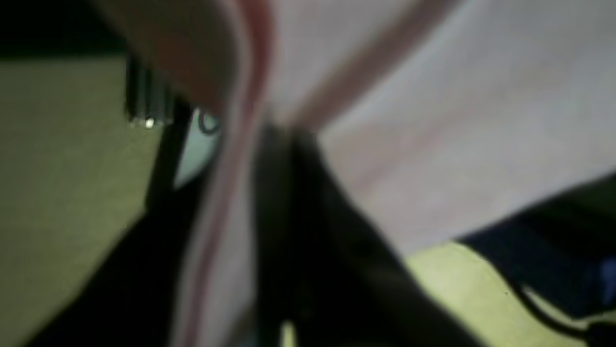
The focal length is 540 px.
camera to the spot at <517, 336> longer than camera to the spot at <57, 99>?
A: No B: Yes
B: Yes
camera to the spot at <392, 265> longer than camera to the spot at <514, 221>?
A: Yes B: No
B: No
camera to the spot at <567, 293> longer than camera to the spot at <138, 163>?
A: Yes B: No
B: No
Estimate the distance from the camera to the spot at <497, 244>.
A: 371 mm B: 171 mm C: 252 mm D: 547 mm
A: 371 mm
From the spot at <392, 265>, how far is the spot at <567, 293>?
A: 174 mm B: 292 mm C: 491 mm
B: 292 mm
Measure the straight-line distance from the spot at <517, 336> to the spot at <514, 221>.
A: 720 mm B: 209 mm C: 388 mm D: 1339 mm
D: 1339 mm
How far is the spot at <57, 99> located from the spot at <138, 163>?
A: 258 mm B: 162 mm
B: 162 mm
